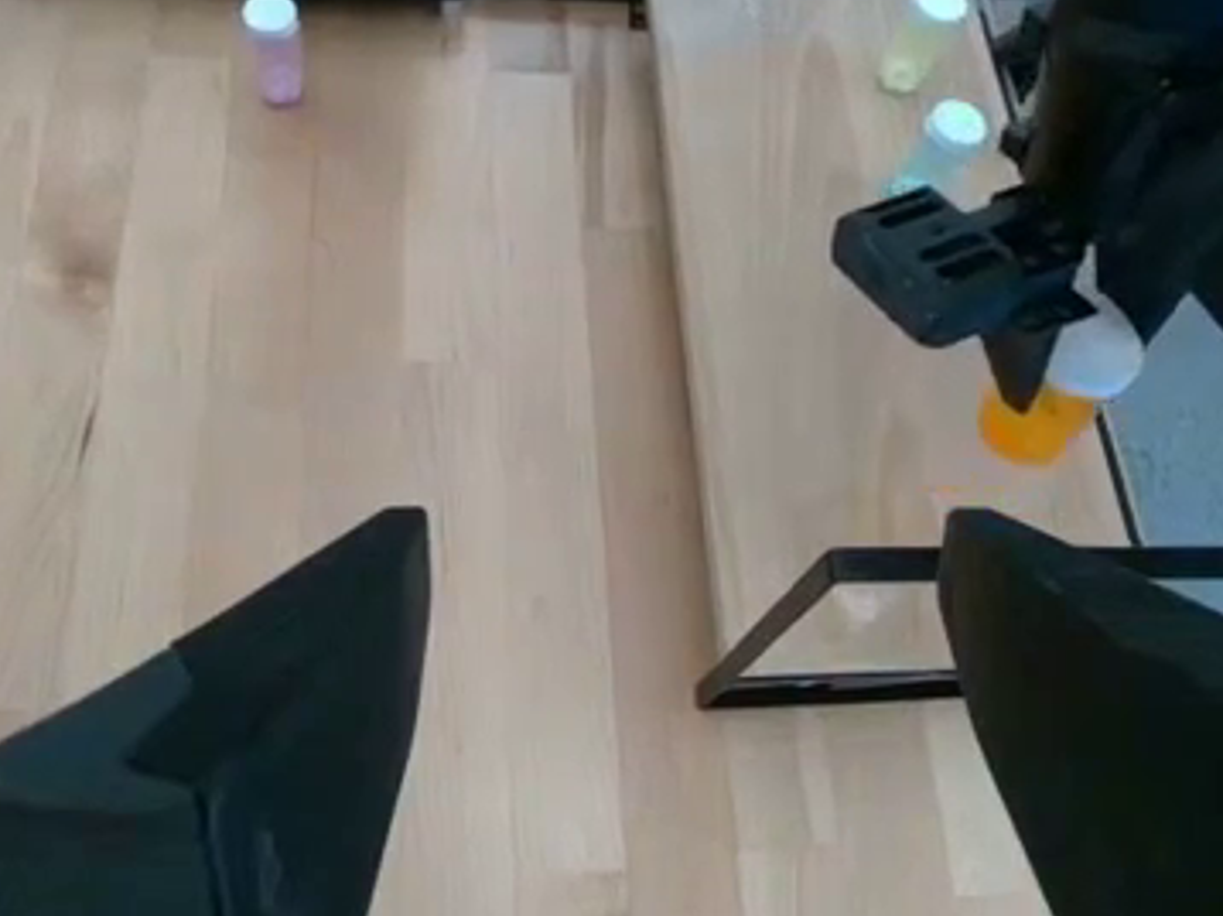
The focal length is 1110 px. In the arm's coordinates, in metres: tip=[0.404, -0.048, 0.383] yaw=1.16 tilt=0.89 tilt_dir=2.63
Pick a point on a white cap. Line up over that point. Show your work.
White cap: at (1088, 364)
Where the gripper would land: (479, 902)
Offset right in the picture ~ 0.197 m
Offset up in the picture ~ 0.159 m
Picture right, in the arm's axes = (cos(yaw), sin(yaw)) = (cos(1.16), sin(1.16)) = (0.399, 0.917)
Picture up, in the arm's axes = (-sin(yaw), cos(yaw)) = (-0.917, 0.399)
Move = offset right * picture right + offset up * picture up = 0.197 * (0.399, 0.917) + 0.159 * (-0.917, 0.399) = (-0.067, 0.244) m
Target = tip + move = (0.404, -0.048) + (-0.067, 0.244) = (0.337, 0.196) m
Distance to move = sqrt((-0.067)**2 + 0.244**2) = 0.253 m
Lined up before the move (within 0.02 m)? 0.253 >= 0.02, so no
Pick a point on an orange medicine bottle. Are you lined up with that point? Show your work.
Orange medicine bottle: at (1029, 418)
Where the gripper would land: (479, 902)
Offset right in the picture ~ 0.196 m
Offset up in the picture ~ 0.158 m
Picture right, in the arm's axes = (cos(yaw), sin(yaw)) = (cos(1.16), sin(1.16)) = (0.399, 0.917)
Picture up, in the arm's axes = (-sin(yaw), cos(yaw)) = (-0.917, 0.399)
Move = offset right * picture right + offset up * picture up = 0.196 * (0.399, 0.917) + 0.158 * (-0.917, 0.399) = (-0.067, 0.243) m
Target = tip + move = (0.404, -0.048) + (-0.067, 0.243) = (0.337, 0.195) m
Distance to move = sqrt((-0.067)**2 + 0.243**2) = 0.252 m
Lined up (within 0.02 m)? 0.252 >= 0.02, so no
